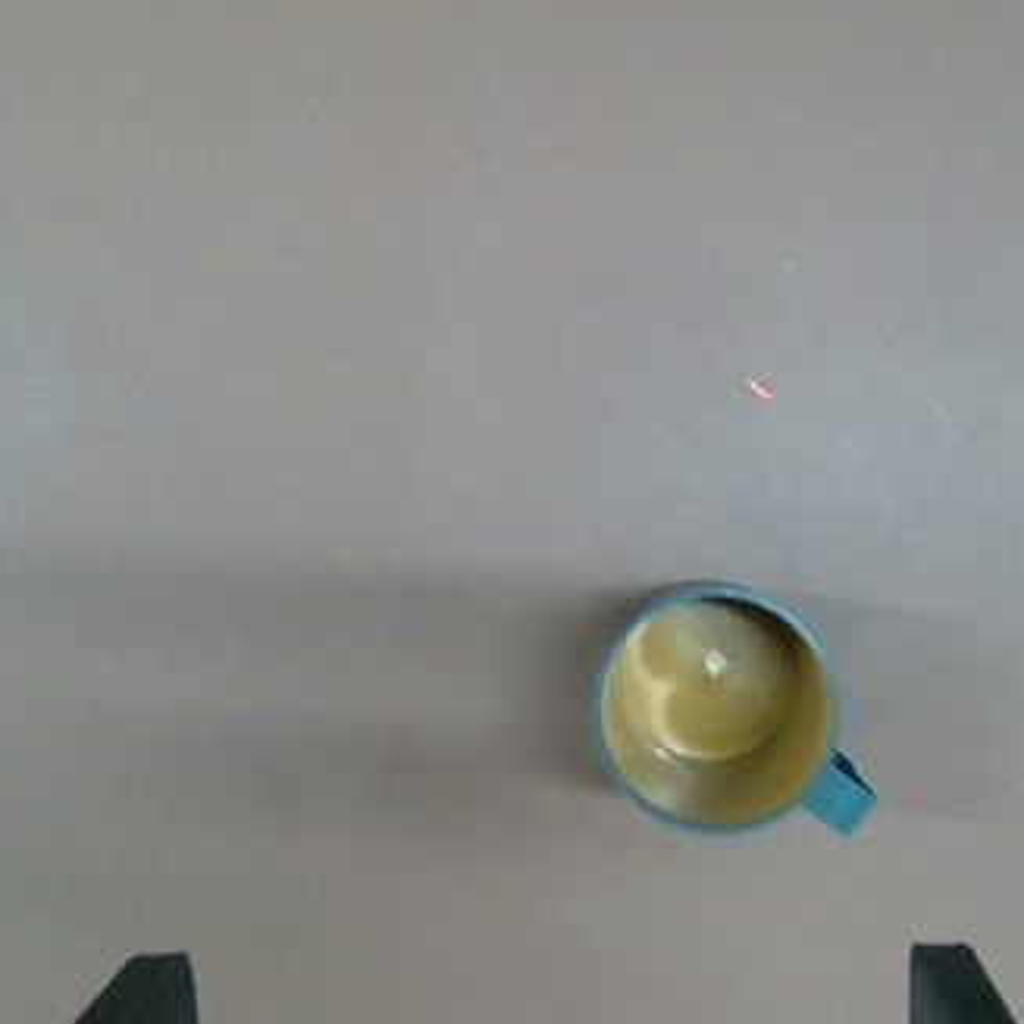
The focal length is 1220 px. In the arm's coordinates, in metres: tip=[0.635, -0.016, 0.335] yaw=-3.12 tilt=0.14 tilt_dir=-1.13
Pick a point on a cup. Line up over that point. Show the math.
Cup: pixel (712, 703)
Where the gripper would land: (646, 682)
Error right in the image ≈ 0.027 m
Error up in the image ≈ -0.009 m
Image right, in the arm's axes = (cos(yaw), sin(yaw)) = (cos(-3.12), sin(-3.12)) = (-1.000, -0.022)
Image up, in the arm's axes = (-sin(yaw), cos(yaw)) = (0.022, -1.000)
Move = error right × image right + error up × image up = 0.027 × (-1.000, -0.022) + (-0.009) × (0.022, -1.000) = (-0.027, 0.008) m
Goal = tip + move = (0.635, -0.016) + (-0.027, 0.008) = (0.608, -0.008) m
Distance to move = √((-0.027)² + 0.008²) = 0.028 m
Already lined up (within 0.02 m)? 0.028 ≥ 0.02, so no
